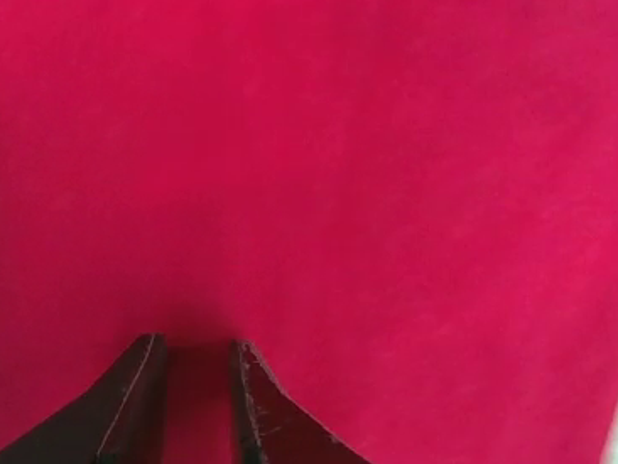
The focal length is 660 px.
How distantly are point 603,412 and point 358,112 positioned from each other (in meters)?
0.123

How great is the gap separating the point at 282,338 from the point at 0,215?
0.074 metres

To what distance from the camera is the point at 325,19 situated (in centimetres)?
14.8

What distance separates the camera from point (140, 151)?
0.467 feet

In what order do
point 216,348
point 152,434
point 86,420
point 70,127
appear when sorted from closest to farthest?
1. point 86,420
2. point 152,434
3. point 70,127
4. point 216,348

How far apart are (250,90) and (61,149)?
0.143 ft

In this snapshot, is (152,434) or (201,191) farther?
(201,191)

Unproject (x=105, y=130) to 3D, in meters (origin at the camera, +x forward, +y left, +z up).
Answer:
(0.139, 0.044, 0.022)

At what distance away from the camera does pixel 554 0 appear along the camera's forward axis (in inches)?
6.56

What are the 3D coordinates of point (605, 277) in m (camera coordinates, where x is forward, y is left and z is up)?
(0.193, -0.082, -0.013)

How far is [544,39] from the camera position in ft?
0.553

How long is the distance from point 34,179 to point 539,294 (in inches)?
5.31

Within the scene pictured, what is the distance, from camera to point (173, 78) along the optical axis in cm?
14.1

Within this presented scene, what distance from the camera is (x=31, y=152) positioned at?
0.440 feet

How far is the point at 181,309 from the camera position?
156 millimetres

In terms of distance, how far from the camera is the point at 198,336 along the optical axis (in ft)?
0.521

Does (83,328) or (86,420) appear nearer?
(86,420)

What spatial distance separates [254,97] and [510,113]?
66 millimetres

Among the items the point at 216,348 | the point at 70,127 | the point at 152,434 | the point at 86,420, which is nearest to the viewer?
the point at 86,420

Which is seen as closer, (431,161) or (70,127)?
(70,127)

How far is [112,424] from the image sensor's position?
90 millimetres

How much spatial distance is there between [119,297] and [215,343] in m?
0.027

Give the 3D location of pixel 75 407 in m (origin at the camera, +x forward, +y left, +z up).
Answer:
(0.097, 0.036, -0.027)
